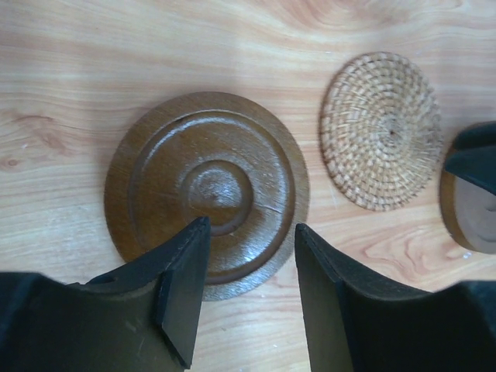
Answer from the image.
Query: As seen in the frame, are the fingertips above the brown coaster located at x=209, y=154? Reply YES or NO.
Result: NO
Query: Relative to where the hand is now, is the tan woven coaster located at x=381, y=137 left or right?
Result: right
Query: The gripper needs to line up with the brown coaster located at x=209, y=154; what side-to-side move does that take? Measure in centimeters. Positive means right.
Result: -2.3
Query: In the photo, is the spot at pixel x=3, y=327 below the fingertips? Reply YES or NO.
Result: YES
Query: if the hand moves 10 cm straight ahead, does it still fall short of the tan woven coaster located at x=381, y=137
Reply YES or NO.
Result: NO
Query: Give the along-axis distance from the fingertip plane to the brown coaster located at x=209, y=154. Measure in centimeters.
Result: 3.3
